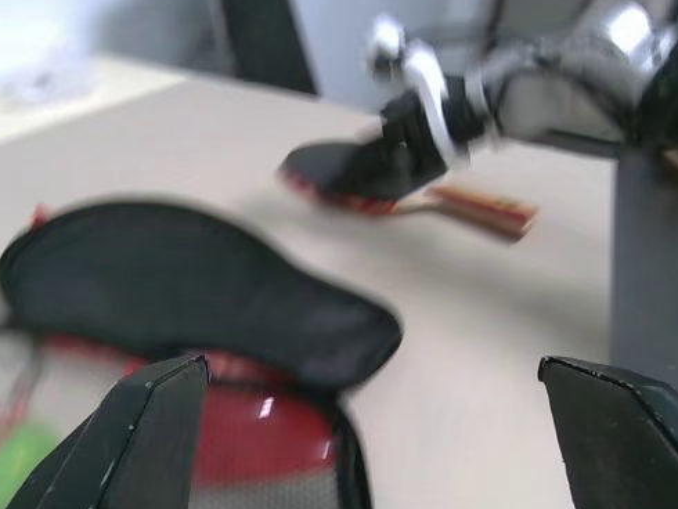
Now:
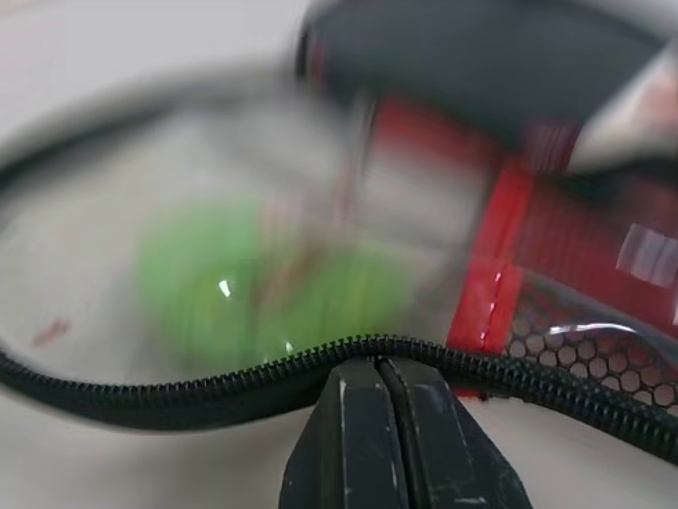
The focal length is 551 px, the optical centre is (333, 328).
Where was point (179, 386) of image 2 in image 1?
out of view
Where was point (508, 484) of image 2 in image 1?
on the gripper
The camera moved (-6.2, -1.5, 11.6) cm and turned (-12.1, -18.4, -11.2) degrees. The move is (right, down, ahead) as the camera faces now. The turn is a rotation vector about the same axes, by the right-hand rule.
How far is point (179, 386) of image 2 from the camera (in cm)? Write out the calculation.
Same point in image 1: out of view, so can't triangulate
Depth ≈ 9.2 cm
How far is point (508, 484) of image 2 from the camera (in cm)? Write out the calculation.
Same point in image 1: it moves with the camera, so can't triangulate
Depth ≈ 6.5 cm
